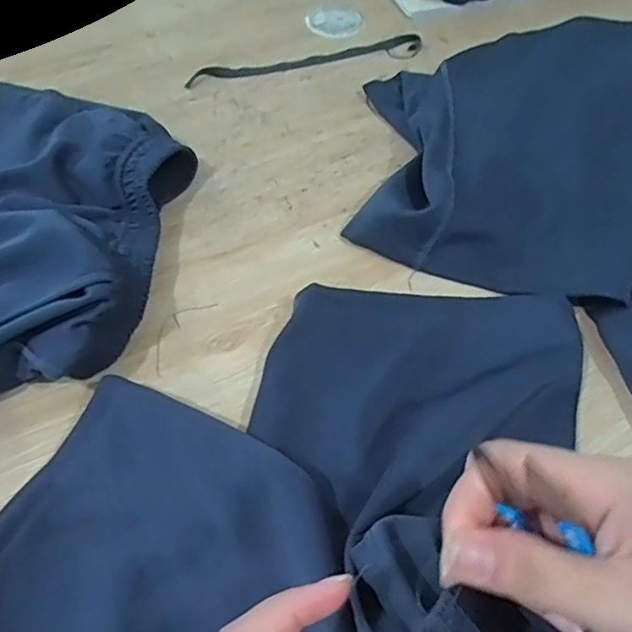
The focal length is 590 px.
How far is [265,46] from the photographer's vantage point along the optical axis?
631 mm

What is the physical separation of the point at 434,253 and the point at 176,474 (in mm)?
250

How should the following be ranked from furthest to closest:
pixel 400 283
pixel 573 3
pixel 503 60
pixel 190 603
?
pixel 573 3 > pixel 503 60 > pixel 400 283 > pixel 190 603

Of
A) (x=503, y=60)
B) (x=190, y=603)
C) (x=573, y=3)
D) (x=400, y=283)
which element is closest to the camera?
(x=190, y=603)

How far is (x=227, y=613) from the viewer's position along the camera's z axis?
31.3 cm

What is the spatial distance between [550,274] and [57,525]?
1.211ft

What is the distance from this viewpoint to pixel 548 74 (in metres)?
0.494

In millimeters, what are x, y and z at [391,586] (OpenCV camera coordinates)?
(31, 113, 244)

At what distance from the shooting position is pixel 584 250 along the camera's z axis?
16.97 inches

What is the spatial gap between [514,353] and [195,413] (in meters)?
0.214

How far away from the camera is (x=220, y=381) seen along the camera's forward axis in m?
0.407

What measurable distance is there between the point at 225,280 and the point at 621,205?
0.303 meters

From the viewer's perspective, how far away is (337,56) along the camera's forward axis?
0.624 metres

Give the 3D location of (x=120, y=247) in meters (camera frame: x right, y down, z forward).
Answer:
(-0.145, -0.051, 0.434)

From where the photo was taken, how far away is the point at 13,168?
48.1cm

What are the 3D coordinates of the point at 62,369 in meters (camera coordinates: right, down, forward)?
(-0.157, 0.033, 0.362)

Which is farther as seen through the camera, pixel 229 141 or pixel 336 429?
pixel 229 141

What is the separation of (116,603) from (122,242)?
247 mm

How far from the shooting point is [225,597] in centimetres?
31.8

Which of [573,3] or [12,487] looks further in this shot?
[573,3]

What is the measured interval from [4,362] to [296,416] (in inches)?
7.60

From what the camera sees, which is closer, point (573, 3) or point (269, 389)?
point (269, 389)

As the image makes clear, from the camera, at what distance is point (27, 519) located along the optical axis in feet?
1.128
